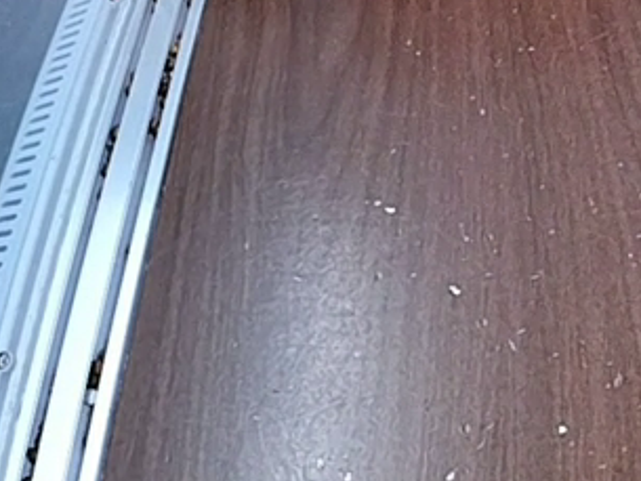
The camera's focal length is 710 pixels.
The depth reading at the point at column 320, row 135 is 35.4 cm.
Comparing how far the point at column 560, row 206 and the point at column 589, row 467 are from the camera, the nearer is the point at column 589, row 467.
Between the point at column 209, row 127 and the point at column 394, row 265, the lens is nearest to the point at column 394, row 265.
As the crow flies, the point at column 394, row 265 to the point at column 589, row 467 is 11.7 cm.
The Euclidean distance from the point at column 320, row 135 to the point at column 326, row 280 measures 8.1 cm.
